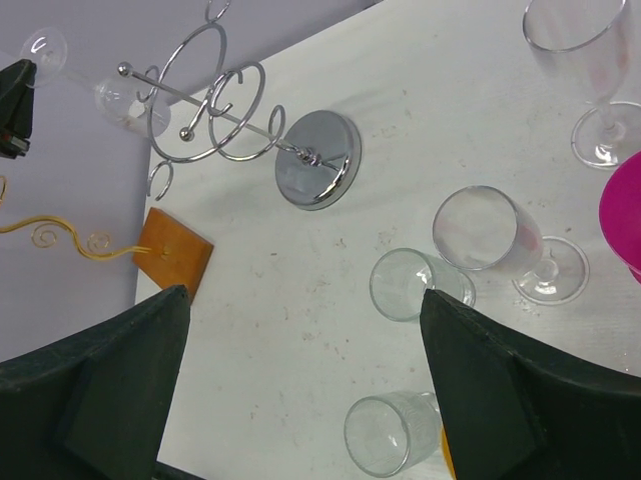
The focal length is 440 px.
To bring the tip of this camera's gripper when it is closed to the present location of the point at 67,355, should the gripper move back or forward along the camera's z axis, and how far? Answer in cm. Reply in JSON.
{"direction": "back", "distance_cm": 6.6}

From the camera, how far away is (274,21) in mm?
689

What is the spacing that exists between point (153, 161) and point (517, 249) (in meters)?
0.86

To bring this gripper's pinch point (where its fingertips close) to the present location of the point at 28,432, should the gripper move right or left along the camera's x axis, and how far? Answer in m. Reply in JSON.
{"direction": "left", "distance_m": 0.038}

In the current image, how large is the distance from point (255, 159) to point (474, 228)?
20.59 inches

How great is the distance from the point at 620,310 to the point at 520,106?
0.758 ft

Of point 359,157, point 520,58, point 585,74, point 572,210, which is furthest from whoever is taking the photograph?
point 359,157

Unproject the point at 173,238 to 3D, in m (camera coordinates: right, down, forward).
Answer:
(-0.277, -0.003, 0.814)

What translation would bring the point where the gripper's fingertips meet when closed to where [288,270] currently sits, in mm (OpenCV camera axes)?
(-41, 27, 492)

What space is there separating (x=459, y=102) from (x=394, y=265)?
241 millimetres

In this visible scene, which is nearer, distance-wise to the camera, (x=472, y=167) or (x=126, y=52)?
(x=472, y=167)

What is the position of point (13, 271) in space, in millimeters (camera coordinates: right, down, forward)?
(-534, 55, 738)

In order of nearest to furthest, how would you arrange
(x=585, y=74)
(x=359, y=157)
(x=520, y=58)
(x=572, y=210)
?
1. (x=585, y=74)
2. (x=572, y=210)
3. (x=520, y=58)
4. (x=359, y=157)

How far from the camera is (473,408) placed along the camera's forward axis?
0.10m

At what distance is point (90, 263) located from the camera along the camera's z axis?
0.84m

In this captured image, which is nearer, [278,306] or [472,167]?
[472,167]

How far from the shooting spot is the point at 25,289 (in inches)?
29.53

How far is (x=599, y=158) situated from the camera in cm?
41.8

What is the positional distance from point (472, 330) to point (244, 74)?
2.564 feet

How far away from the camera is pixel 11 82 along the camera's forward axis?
44.3 centimetres

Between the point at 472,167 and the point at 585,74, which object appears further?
the point at 472,167

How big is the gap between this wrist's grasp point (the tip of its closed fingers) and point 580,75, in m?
0.25

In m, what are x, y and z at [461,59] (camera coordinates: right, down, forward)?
(0.171, -0.220, 0.530)

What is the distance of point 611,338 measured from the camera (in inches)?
15.22

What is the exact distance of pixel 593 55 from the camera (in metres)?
0.26

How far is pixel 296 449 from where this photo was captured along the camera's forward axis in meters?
0.57

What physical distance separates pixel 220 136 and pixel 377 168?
368 mm
